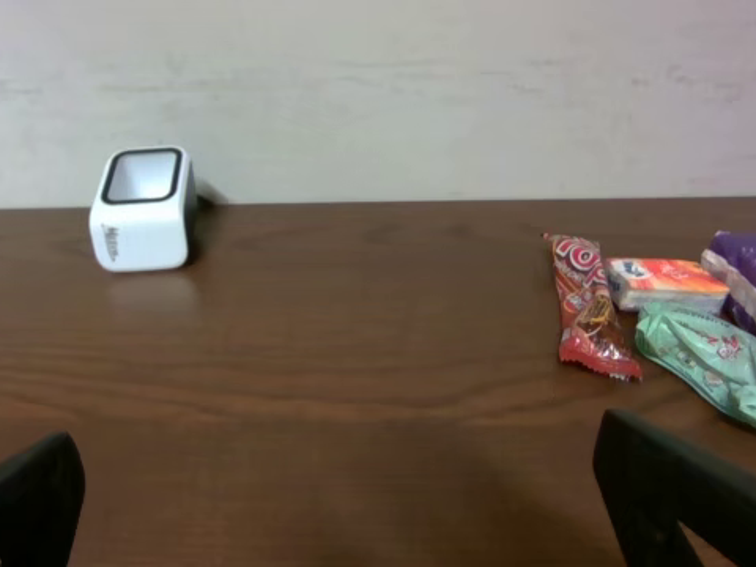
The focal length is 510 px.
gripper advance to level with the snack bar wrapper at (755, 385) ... 6.7 inches
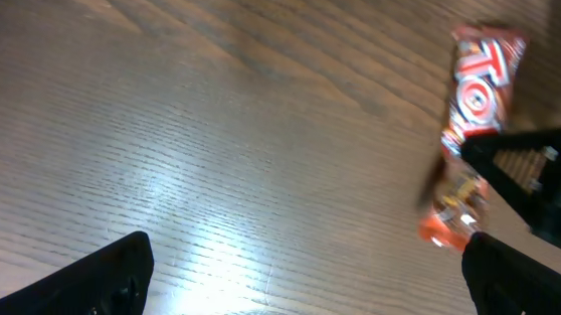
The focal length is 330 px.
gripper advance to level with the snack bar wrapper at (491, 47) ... 6.9 inches
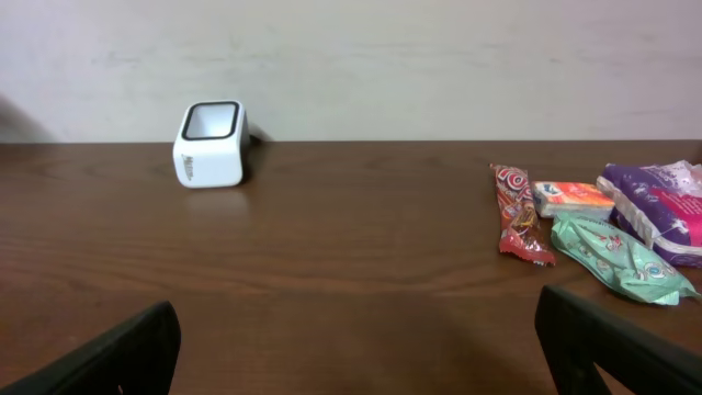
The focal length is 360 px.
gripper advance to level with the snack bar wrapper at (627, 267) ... 6.9 inches
